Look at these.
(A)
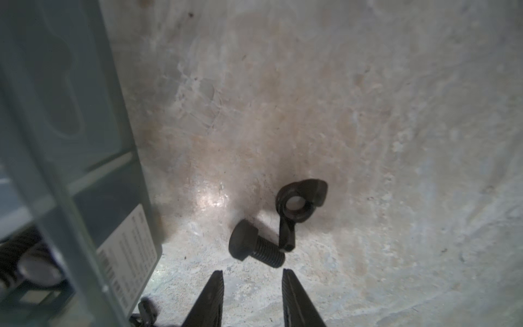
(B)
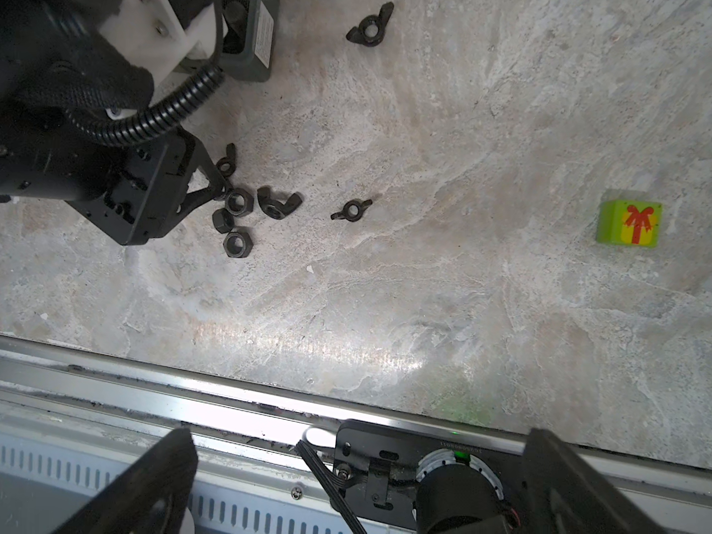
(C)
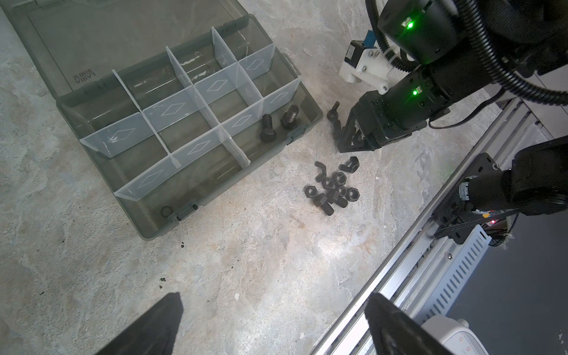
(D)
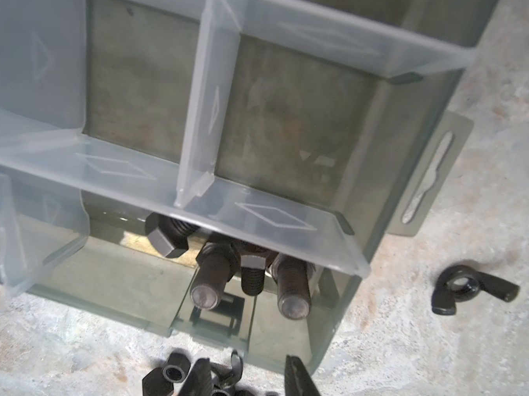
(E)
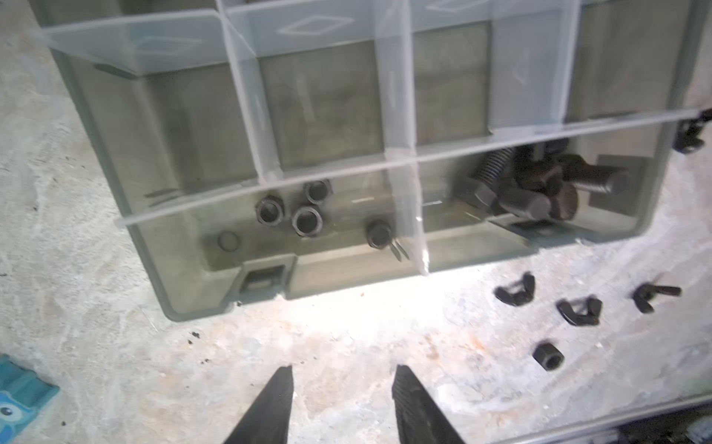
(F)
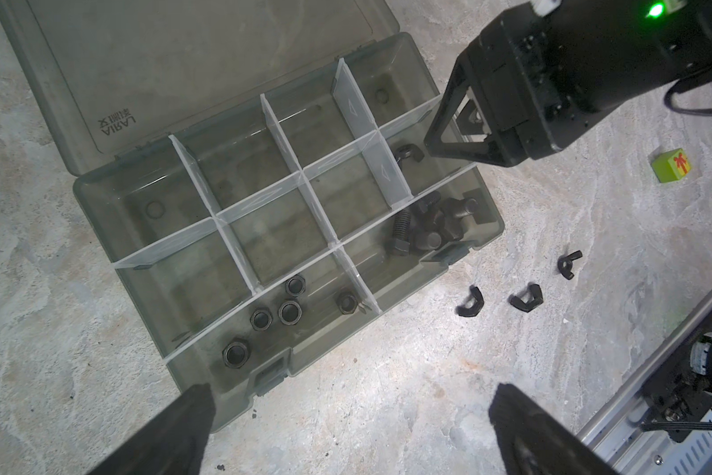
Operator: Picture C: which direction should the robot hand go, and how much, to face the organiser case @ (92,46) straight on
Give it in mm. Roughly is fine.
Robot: 281 mm to the left; 132 mm up
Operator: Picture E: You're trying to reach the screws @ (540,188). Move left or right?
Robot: right
